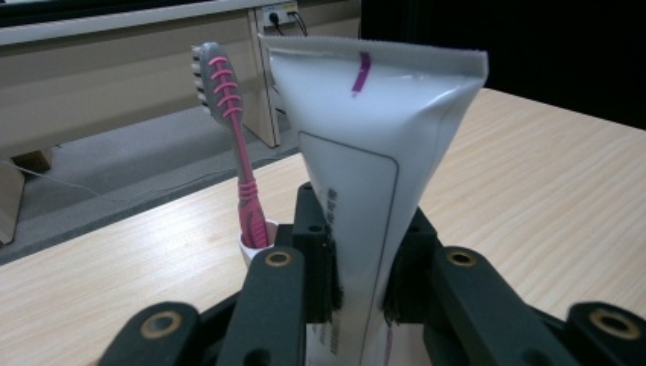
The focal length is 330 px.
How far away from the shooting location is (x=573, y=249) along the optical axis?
10.34 inches

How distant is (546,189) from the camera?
32.5 centimetres

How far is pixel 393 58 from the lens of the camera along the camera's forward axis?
0.06 metres

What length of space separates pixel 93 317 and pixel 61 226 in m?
1.45

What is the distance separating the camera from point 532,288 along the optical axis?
0.24 meters

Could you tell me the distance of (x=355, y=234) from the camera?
0.08 metres

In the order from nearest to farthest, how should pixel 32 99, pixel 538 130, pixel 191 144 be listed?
pixel 538 130 → pixel 32 99 → pixel 191 144

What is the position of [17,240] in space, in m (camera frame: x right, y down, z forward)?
(-1.216, 0.231, 1.311)

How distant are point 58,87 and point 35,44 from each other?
0.14m

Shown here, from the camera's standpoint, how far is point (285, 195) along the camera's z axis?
35.1cm

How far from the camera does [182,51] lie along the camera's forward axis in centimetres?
131.1

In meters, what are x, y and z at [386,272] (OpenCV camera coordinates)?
(0.015, 0.021, 0.078)

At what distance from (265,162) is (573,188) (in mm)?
1445

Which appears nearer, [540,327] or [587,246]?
[540,327]

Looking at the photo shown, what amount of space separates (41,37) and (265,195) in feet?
3.95

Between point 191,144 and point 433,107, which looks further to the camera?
point 191,144

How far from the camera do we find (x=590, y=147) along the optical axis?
0.38 m

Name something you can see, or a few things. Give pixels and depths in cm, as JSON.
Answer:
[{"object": "tube", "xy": [358, 176], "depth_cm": 7.0}]
